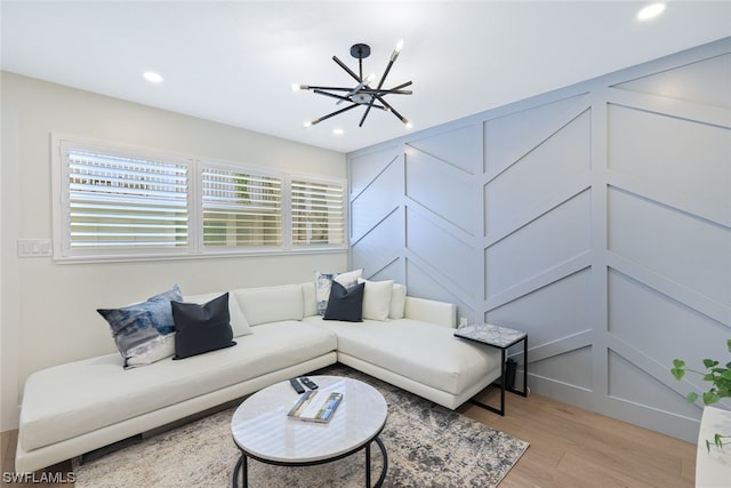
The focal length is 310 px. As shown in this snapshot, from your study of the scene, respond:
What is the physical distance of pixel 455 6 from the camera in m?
1.73

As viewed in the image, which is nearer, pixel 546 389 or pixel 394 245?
pixel 546 389

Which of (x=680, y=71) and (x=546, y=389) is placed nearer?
(x=680, y=71)

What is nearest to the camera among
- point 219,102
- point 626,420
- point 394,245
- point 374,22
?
point 374,22

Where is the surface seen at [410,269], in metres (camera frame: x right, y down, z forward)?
(0.57, 0.32, 3.88)

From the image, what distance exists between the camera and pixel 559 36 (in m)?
1.98

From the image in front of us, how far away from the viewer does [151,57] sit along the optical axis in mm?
2209

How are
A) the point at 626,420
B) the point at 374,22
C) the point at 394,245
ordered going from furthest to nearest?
the point at 394,245 → the point at 626,420 → the point at 374,22

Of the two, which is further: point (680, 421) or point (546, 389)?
point (546, 389)

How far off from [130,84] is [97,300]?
6.09 ft

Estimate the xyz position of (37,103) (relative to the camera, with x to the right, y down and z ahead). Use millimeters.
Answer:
(-2621, -1121, 2465)

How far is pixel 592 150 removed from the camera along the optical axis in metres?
2.51

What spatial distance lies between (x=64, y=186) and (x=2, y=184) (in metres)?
0.33

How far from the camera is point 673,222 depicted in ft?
7.23

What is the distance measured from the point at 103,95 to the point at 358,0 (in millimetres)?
2524

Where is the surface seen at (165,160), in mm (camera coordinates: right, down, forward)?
(-1993, -829, 3070)

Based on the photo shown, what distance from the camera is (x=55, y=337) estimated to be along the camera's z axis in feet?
8.23

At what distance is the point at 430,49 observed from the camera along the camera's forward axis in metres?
2.12

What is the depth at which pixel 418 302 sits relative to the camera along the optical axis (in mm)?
3623

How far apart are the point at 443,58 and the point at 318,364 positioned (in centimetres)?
279

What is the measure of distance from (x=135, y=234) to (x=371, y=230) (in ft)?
8.82

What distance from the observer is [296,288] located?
3.73m

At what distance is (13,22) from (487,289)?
4014 mm
